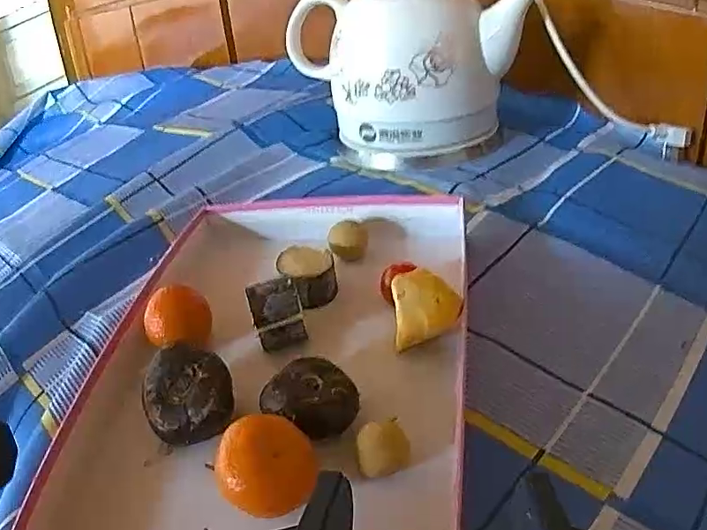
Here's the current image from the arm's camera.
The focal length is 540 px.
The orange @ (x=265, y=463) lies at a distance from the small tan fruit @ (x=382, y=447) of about 1.9 inches.
